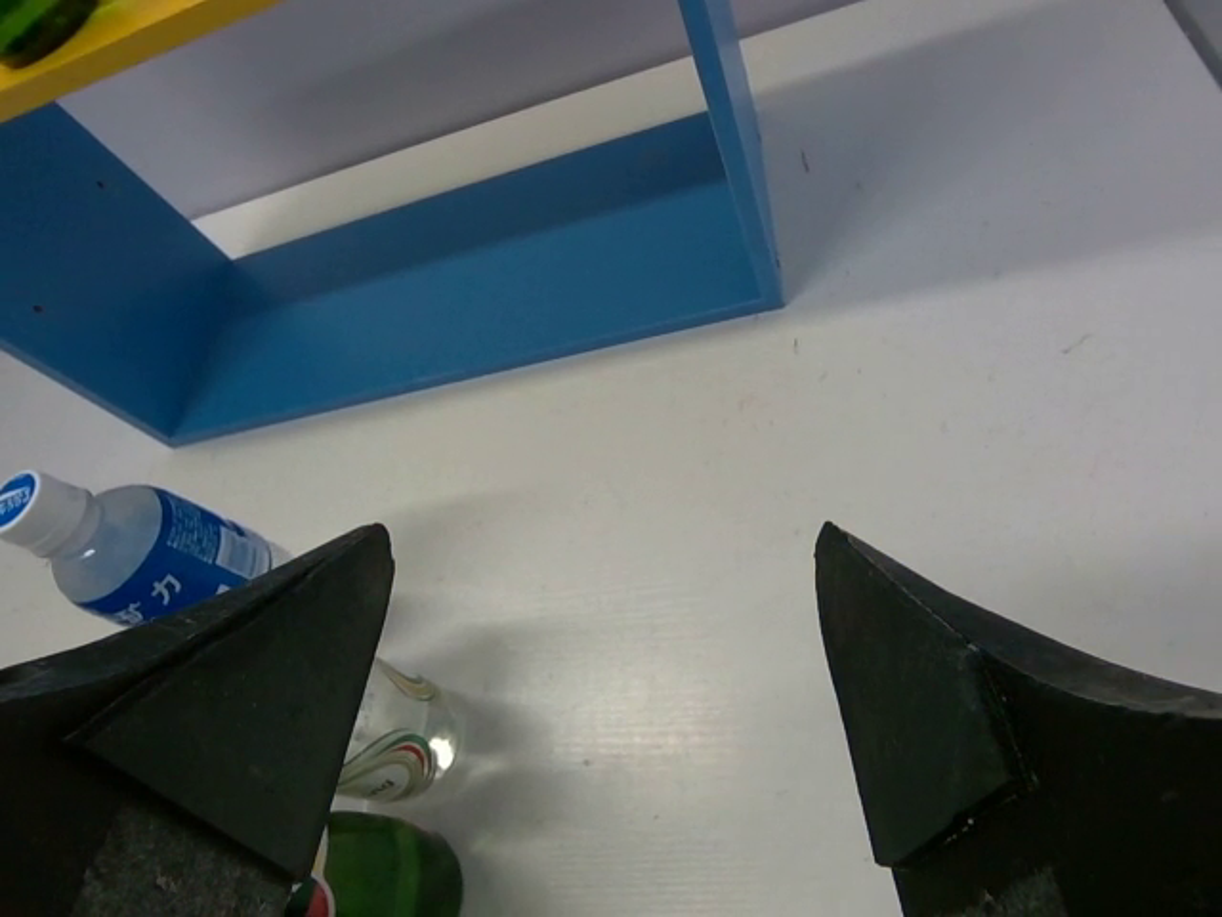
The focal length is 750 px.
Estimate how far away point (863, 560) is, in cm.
12.0
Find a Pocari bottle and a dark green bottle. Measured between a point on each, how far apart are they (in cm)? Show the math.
Pocari bottle: pixel (138, 553), depth ≈ 32.6 cm
Dark green bottle: pixel (41, 39), depth ≈ 34.5 cm
Difference in the image plane ≈ 24.3 cm
Depth difference = 34.5 - 32.6 = 1.9 cm
Straight-line distance = √(difference in the image plane² + depth difference²) = √(24.3² + 1.9²) = 24.4 cm
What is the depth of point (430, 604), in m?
0.459
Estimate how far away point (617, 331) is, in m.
0.503
